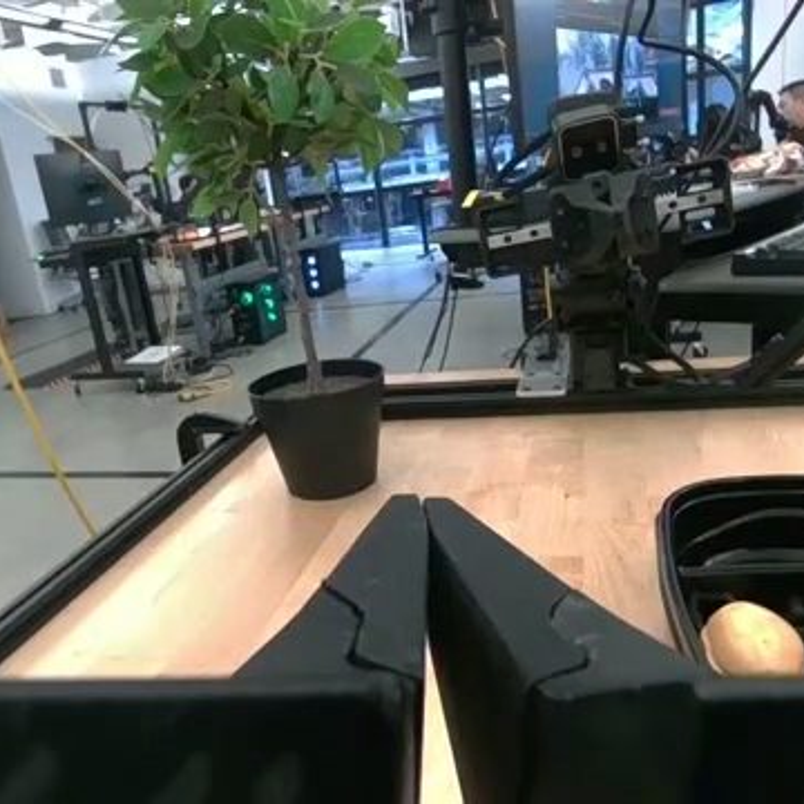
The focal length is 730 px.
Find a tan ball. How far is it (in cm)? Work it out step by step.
Position in the image: (753, 646)
Edge pixels: (702, 638), (800, 638)
Apparent size = 800 − 702 = 98 px
Physical size ≈ 4.2 cm
Distance from the camera = focal length × physical size ÷ apparent size = 730 × 4.2 ÷ 98 = 31.3 cm
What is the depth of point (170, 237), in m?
5.050
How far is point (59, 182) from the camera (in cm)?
489.4
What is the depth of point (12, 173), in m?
6.086
